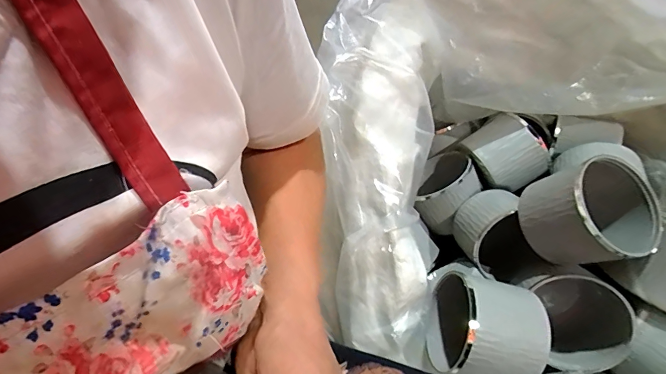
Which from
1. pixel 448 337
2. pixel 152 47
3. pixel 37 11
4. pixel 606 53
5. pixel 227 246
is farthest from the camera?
pixel 606 53

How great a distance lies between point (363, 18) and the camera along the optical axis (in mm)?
464

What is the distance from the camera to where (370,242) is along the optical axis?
42.4 centimetres

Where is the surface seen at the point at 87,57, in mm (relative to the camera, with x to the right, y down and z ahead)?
(-90, -48, 137)

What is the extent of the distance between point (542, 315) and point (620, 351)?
123 millimetres

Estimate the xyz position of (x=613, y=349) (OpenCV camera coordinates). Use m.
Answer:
(0.301, 0.178, 0.450)

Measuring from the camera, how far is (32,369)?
0.11 m

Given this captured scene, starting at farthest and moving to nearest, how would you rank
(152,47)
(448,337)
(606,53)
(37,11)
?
(606,53) > (448,337) > (152,47) > (37,11)

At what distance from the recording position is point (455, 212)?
58.1 cm

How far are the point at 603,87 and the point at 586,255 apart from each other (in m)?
0.26

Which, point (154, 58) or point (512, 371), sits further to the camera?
point (512, 371)

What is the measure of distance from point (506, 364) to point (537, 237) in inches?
6.03

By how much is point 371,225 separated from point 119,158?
1.036 feet

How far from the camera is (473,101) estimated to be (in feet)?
1.85

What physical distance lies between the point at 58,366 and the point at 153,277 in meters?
0.04

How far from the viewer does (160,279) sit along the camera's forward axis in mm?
151

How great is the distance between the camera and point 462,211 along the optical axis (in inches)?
22.62

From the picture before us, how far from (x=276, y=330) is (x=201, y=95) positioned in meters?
0.14

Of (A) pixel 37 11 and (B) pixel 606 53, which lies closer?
(A) pixel 37 11

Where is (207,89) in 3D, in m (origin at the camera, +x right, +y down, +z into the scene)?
(-0.060, -0.046, 0.181)

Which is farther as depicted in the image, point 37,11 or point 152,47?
point 152,47

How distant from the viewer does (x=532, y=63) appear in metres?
0.60

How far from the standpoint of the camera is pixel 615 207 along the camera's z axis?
46.7 cm
